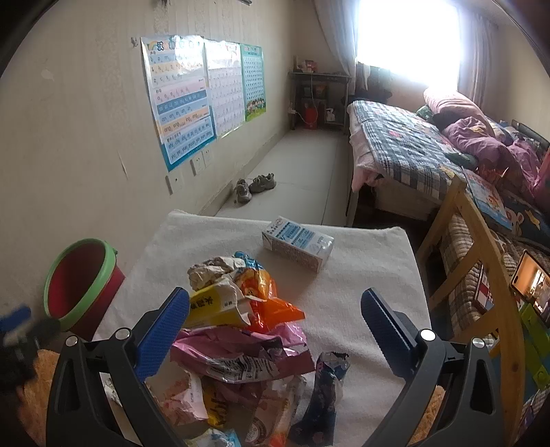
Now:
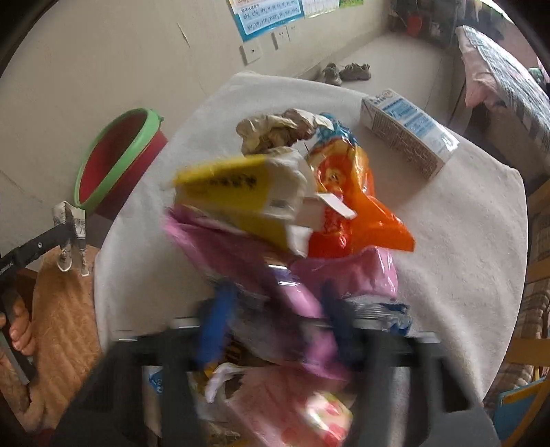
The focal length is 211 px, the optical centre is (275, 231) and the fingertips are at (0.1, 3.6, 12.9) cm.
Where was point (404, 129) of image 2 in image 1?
[292, 246]
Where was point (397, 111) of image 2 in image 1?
[286, 234]
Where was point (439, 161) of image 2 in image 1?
[318, 259]
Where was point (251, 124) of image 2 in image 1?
[199, 276]
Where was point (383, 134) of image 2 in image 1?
[279, 252]
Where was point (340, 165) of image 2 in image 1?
[251, 284]
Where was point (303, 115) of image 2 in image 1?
[226, 262]
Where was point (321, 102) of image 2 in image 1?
[235, 236]
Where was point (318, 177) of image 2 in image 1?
[241, 292]
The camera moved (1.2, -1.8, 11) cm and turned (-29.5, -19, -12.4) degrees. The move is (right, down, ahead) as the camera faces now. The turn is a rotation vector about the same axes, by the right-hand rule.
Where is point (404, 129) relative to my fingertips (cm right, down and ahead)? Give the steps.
Match in image 1: (292, 246)
Lens distortion: too large to triangulate
Depth by eye ≈ 16.1 cm
Right of the camera ≈ 12.7 cm
Down from the camera ≈ -10.0 cm
Offset = (right, down, depth) − fingertips = (12.7, -10.0, 16.1) − (0.1, 3.6, 12.9) = (12.6, -13.6, 3.2) cm
Would closing now pinch that exact spot? no
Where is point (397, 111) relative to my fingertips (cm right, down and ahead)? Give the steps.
Match in image 1: (286, 234)
Lens distortion: too large to triangulate
Depth by eye ≈ 16.6 cm
Right of the camera ≈ 12.7 cm
Down from the camera ≈ -12.5 cm
Offset = (right, down, depth) − fingertips = (12.7, -12.5, 16.6) − (0.1, 3.6, 12.9) = (12.6, -16.1, 3.7) cm
Would closing now pinch that exact spot? no
